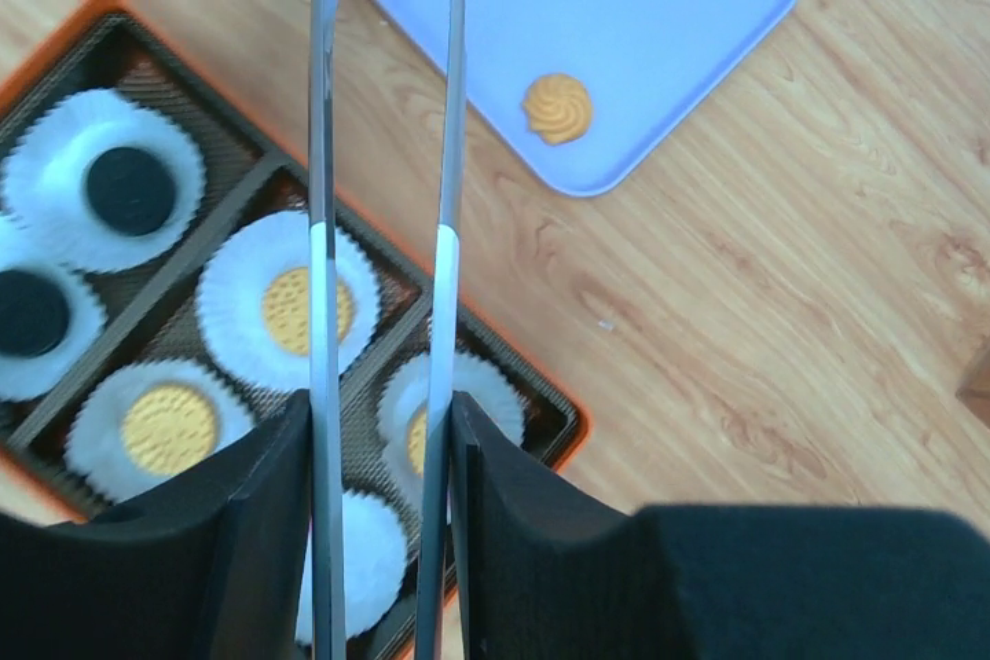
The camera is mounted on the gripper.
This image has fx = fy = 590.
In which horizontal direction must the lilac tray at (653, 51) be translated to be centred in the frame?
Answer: left
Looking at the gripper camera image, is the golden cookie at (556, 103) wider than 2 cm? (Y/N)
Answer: Y
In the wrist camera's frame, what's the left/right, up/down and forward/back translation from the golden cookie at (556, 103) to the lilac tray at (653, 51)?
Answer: right: 6 cm, up: 4 cm, forward: 2 cm
